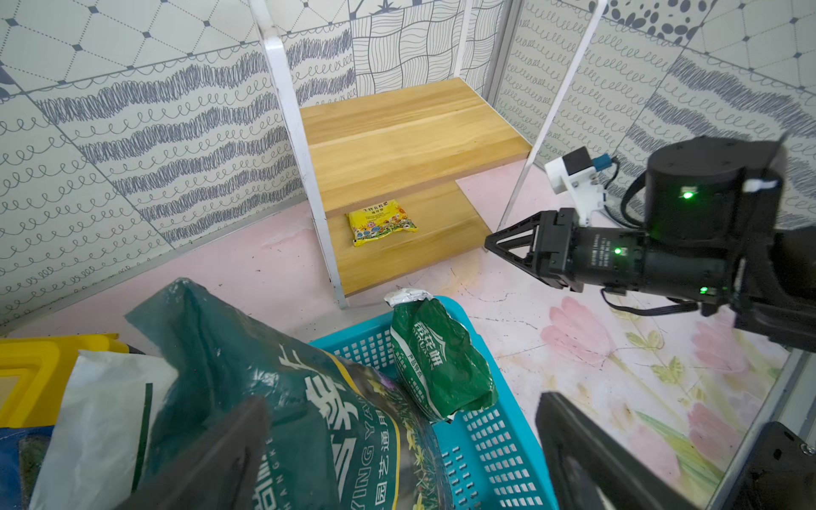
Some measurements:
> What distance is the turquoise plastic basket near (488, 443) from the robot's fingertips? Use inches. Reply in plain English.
Measured at the fingertips, my distance to the turquoise plastic basket near (488, 443) is 12.0 in.
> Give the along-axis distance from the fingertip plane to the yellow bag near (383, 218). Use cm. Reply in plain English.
The yellow bag near (383, 218) lies ahead of the gripper tips, along the gripper axis, by 39.5 cm.
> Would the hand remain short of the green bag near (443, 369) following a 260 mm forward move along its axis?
No.
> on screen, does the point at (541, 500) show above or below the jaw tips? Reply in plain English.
The point at (541, 500) appears below the jaw tips in the image.
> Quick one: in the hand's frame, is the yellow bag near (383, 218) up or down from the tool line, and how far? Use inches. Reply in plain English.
The TCP, moving up or down in the gripper frame to center on the yellow bag near (383, 218), needs to go 3.5 in down.
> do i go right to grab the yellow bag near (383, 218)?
No.
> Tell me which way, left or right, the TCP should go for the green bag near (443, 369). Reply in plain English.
The side of the gripper that the green bag near (443, 369) is on is the right.
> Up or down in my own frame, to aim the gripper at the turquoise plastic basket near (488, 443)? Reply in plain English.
For pointing at the turquoise plastic basket near (488, 443), the required vertical shift in gripper coordinates is down.
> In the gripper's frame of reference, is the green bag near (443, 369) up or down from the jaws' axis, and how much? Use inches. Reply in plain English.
In the end effector's frame, the vertical correction needed to align with the green bag near (443, 369) is 4.3 in down.
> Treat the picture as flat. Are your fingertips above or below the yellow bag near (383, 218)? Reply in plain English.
In the picture, the fingertips are below the yellow bag near (383, 218).
